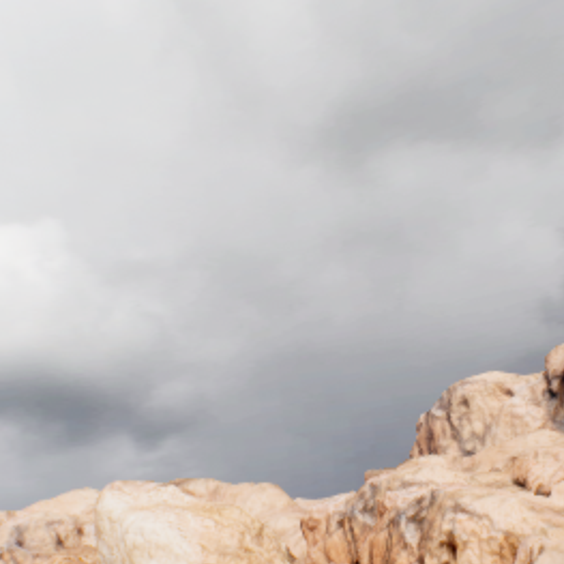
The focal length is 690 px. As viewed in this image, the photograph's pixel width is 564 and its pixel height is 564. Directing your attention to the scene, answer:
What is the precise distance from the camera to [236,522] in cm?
5833

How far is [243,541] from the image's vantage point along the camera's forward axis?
188ft

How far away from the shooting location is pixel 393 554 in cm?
6898

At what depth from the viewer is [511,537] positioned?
61.8 metres

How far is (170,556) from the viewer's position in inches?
2194
